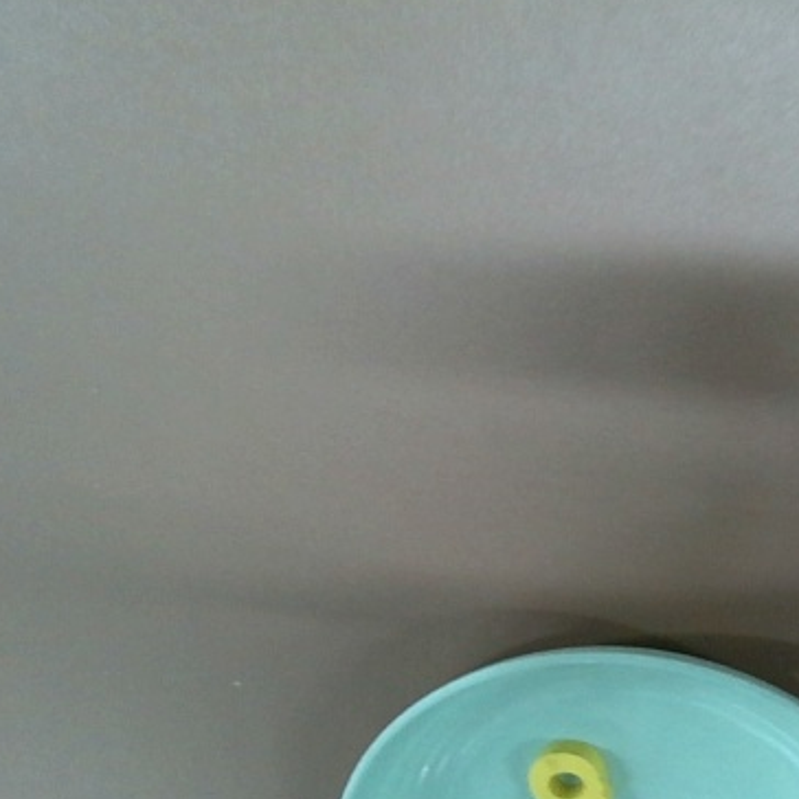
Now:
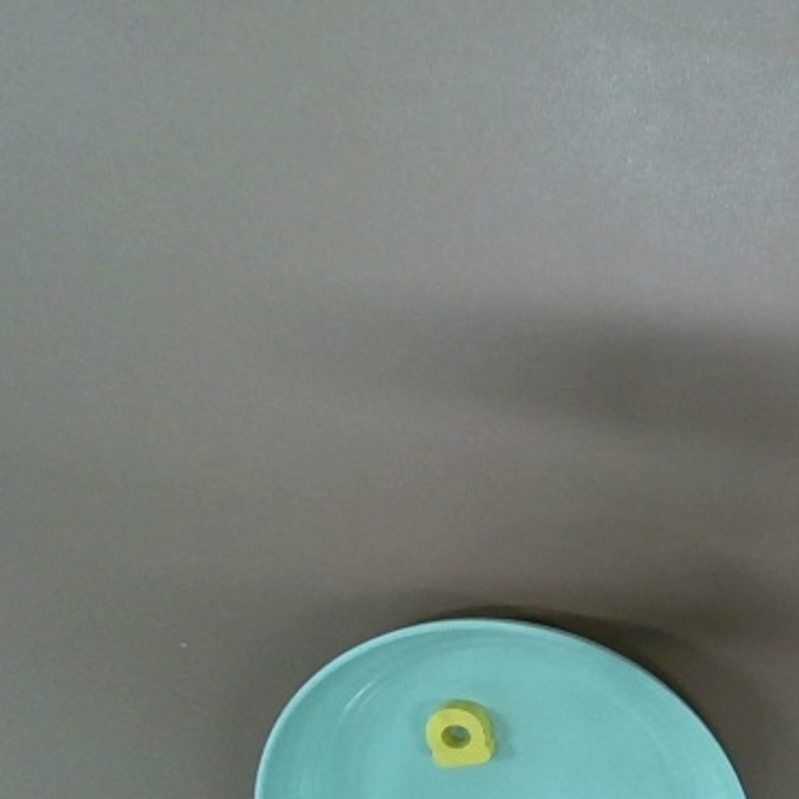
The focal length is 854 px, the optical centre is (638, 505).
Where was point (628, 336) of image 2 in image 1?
[754, 277]
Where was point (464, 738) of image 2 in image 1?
[575, 786]
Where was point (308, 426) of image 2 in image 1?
[360, 425]
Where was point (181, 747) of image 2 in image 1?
out of view
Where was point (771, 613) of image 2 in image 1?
out of view
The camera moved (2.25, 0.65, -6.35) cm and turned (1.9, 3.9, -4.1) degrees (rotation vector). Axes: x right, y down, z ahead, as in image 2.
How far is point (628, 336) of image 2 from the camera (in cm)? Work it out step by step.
Same point in image 1: (754, 277)
Lens distortion: small
Corrected for the turn = (754, 277) rotated by (-1.9, -3.9, 4.1) degrees = (709, 315)
Disparity in x = 709 - 628 = 81 px
Pixels from centre = 709 - 638 = 71 px
Depth = (focal length × move right - pixels from centre × move ahead) / disparity = (854 × 2.25 - 71 × (-6.35)) / 81 = (1921.5 - (-450.85)) / 81 = 2372.35 / 81 = 29.3 cm
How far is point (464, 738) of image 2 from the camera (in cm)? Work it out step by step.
Same point in image 1: (575, 786)
Lens distortion: small
Corrected for the turn = (575, 786) rotated by (-1.9, -3.9, 4.1) degrees = (494, 813)
Disparity in y = 813 - 738 = 75 px
Pixels from centre = 813 - 505 = 308 px
Depth = (focal length × move down - pixels from centre × move ahead) / disparity = (854 × 0.65 - 308 × (-6.35)) / 75 = (555.1 - (-1955.8)) / 75 = 2510.9 / 75 = 33.5 cm
